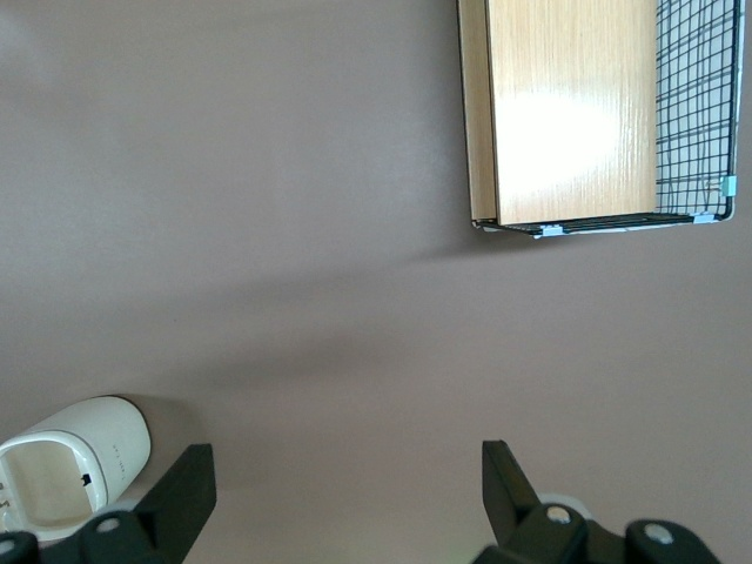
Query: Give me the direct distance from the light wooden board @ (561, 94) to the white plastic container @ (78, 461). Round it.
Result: ~65 cm
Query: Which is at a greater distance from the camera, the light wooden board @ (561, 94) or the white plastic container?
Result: The white plastic container is more distant.
